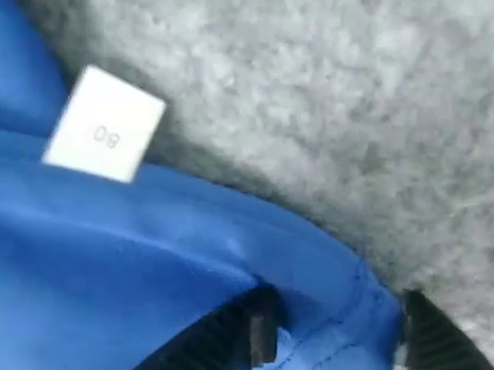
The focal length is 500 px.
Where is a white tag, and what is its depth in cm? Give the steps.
Position in the image: (105, 123)
Opposite edges: (86, 172), (126, 82)
Apparent span = √((126 - 86)² + (172 - 82)²) = 98 px
True span ≈ 1.8 cm
Distance from the camera = focal length × true span / apparent span = 500 × 1.8 / 98 = 9.2 cm
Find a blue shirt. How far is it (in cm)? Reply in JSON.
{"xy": [78, 300], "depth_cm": 10.2}
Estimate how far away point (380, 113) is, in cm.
8.9
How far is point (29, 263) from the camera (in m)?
0.095
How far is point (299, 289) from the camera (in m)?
0.103
